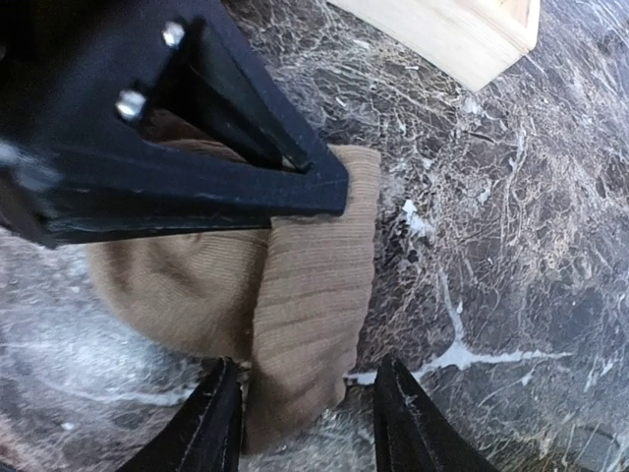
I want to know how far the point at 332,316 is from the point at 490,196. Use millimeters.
Somewhere around 119 millimeters.
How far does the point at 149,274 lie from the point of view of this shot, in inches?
It's 4.4 inches away.
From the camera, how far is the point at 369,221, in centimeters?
10.6 centimeters, roughly.
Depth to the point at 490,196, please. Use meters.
It's roughly 0.158 meters from the lens.
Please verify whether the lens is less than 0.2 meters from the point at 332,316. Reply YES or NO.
YES
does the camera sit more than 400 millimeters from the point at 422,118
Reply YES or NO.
NO
